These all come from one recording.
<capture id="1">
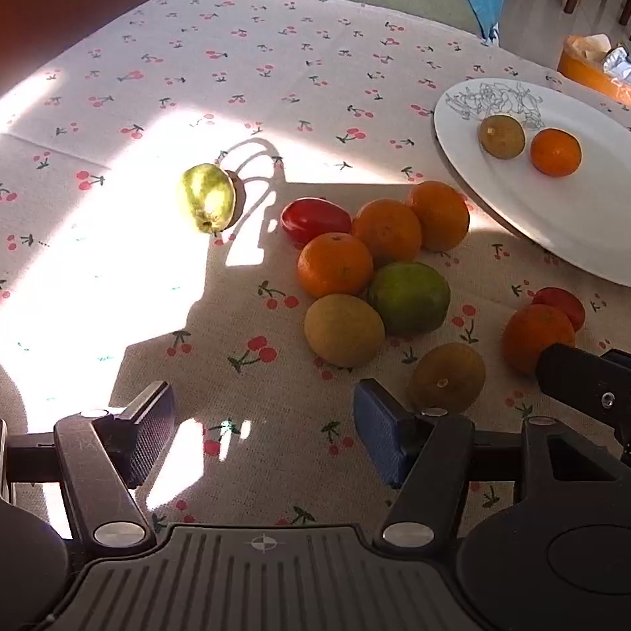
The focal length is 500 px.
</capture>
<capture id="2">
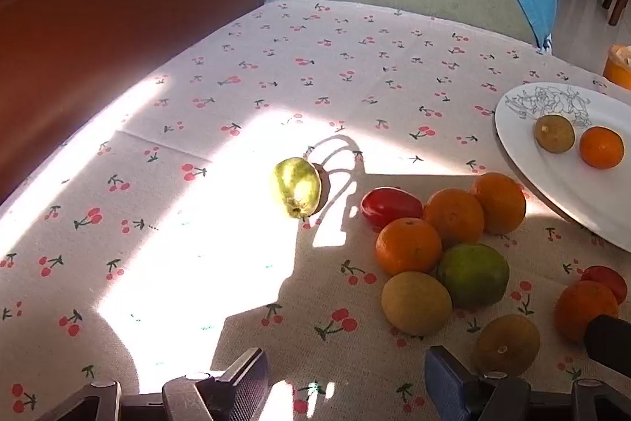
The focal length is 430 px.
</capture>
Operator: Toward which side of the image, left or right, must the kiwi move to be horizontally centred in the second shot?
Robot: Left.
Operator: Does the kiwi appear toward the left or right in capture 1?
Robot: Right.
